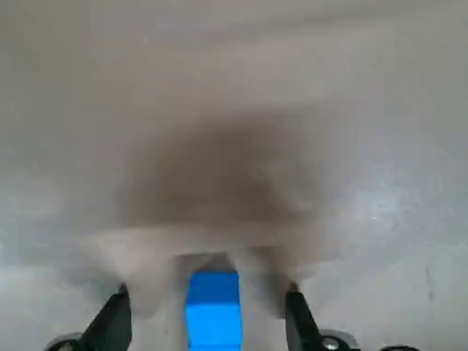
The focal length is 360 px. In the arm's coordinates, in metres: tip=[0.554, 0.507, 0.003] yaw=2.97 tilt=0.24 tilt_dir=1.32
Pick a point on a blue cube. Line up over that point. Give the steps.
Blue cube: at (212, 308)
Where the gripper would land: (210, 301)
Error right in the picture ≈ 0.004 m
Error up in the picture ≈ 0.020 m
Picture right, in the arm's axes = (cos(yaw), sin(yaw)) = (cos(2.97), sin(2.97)) = (-0.985, 0.171)
Picture up, in the arm's axes = (-sin(yaw), cos(yaw)) = (-0.171, -0.985)
Move = error right × picture right + error up × picture up = 0.004 × (-0.985, 0.171) + 0.020 × (-0.171, -0.985) = (-0.007, -0.019) m
New position = tip + move = (0.554, 0.507) + (-0.007, -0.019) = (0.547, 0.488) m
Length of the move = √((-0.007)² + (-0.019)²) = 0.02025 m
Lined up already (within 0.02 m)? 0.02025 ≥ 0.02, so no
